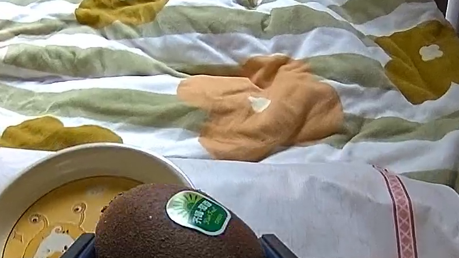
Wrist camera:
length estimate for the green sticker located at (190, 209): 0.7 in
